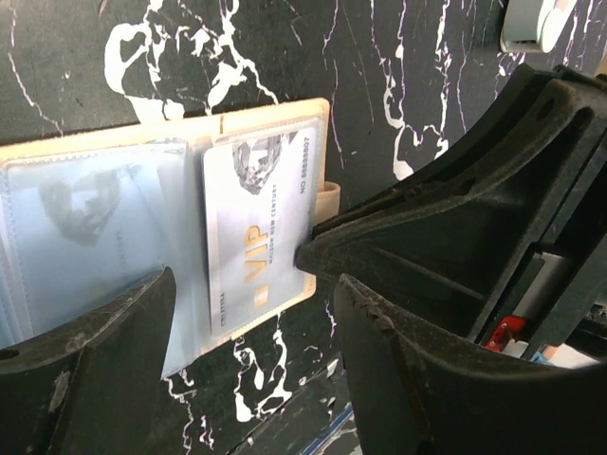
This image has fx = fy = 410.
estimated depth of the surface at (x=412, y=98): 24.3 cm
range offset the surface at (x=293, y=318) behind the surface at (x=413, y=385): 15.2 cm
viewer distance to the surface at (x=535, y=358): 16.6 cm
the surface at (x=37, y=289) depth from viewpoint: 11.5 cm
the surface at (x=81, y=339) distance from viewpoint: 7.9 cm
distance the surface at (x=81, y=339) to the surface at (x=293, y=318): 15.6 cm
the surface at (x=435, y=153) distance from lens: 28.4 cm
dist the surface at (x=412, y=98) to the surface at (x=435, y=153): 5.4 cm
